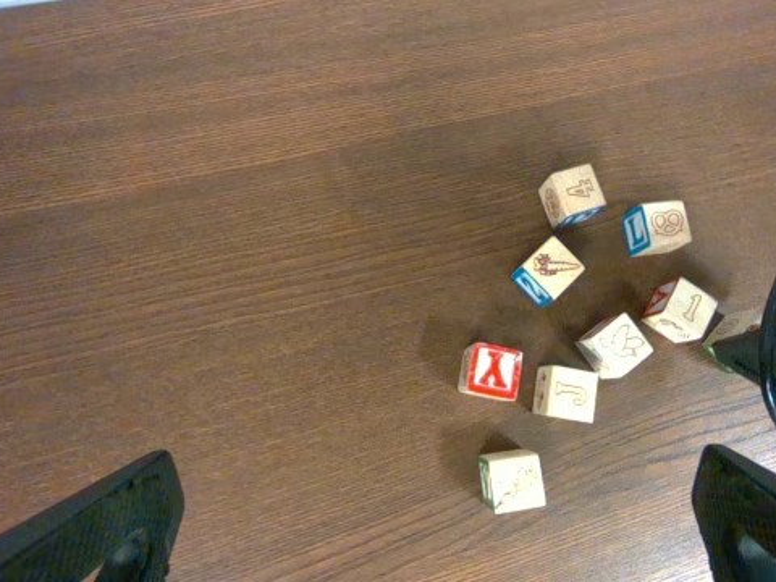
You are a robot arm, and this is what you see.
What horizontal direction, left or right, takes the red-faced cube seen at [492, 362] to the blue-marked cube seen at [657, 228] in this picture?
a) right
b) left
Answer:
a
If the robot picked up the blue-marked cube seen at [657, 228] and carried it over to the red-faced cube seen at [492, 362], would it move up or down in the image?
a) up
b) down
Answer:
b
